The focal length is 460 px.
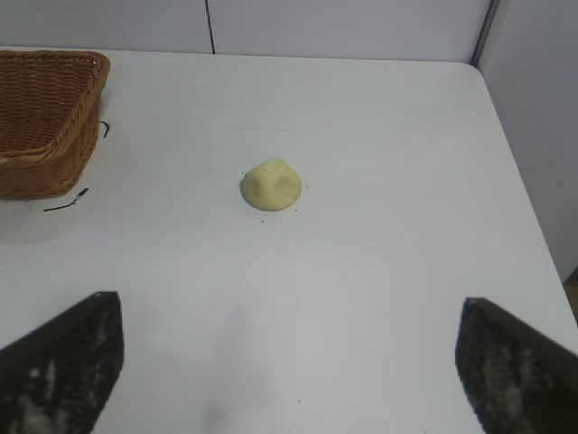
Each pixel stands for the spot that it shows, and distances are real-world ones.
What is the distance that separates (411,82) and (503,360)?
577 mm

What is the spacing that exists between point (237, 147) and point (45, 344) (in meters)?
0.466

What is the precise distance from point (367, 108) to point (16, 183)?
1.321 ft

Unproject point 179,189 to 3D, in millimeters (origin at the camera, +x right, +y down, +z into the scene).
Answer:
(-121, -19, 500)

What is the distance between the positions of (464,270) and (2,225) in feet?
1.480

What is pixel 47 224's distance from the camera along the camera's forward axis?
1.538 feet

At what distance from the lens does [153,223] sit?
1.531 ft

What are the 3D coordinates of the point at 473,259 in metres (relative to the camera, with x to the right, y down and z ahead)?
(0.166, 0.049, 0.427)

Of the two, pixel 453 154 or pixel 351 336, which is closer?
pixel 351 336

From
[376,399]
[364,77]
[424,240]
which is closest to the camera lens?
[376,399]

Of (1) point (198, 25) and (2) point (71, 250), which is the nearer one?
(2) point (71, 250)

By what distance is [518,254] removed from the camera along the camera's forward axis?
16.96 inches

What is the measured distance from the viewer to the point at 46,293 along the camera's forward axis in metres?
0.412

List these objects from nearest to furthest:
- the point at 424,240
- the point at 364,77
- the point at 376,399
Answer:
the point at 376,399 → the point at 424,240 → the point at 364,77

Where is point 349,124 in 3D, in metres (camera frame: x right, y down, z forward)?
(0.071, -0.102, 0.571)

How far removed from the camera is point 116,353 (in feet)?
0.380

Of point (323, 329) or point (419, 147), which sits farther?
point (419, 147)

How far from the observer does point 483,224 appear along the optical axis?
45.5cm

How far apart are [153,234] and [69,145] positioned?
0.117 m

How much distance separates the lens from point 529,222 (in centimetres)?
45.6

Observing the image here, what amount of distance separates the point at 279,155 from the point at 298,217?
9.9 cm

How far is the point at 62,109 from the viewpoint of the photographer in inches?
22.78

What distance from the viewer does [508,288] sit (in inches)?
15.98
